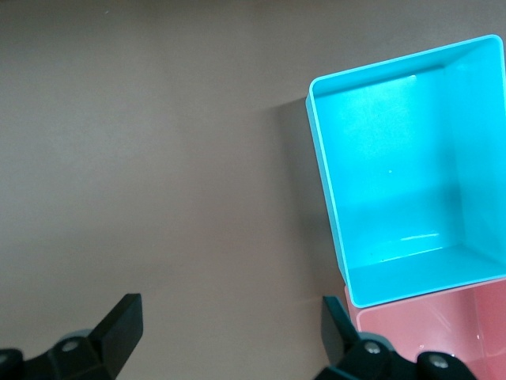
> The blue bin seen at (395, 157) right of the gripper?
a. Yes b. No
a.
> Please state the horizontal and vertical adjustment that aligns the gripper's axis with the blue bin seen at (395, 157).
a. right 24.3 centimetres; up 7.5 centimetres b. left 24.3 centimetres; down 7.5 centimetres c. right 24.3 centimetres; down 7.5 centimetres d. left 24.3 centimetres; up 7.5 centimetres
a.
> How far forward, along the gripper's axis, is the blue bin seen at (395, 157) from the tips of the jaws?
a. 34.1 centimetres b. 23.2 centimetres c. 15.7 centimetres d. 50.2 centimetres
a.
